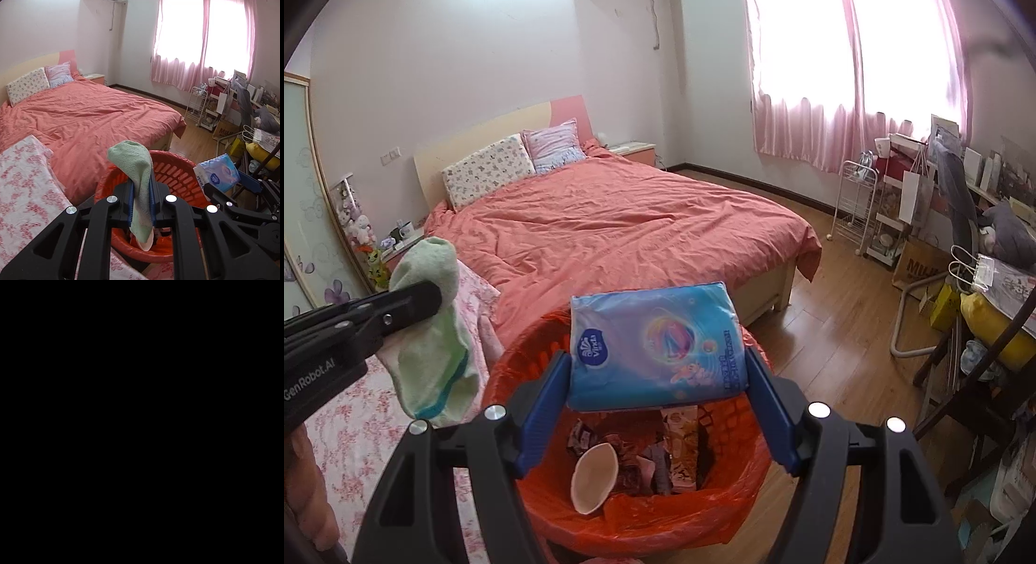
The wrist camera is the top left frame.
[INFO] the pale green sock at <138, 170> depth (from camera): 11 cm
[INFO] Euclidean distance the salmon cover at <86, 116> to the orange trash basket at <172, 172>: 85 cm
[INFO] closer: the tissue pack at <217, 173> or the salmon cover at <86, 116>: the tissue pack
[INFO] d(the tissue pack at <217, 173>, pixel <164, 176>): 25 cm
